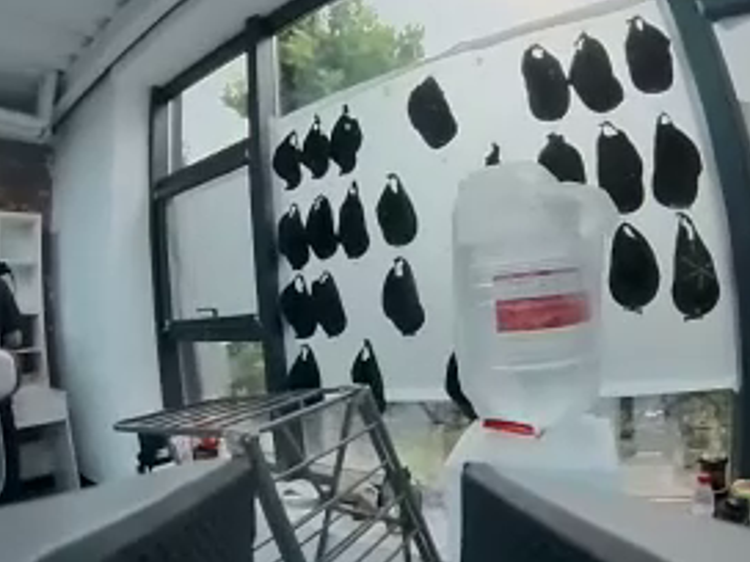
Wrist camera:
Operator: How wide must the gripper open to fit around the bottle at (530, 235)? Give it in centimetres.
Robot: 25.7 centimetres
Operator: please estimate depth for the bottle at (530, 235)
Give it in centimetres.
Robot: I'd say 66.5 centimetres.
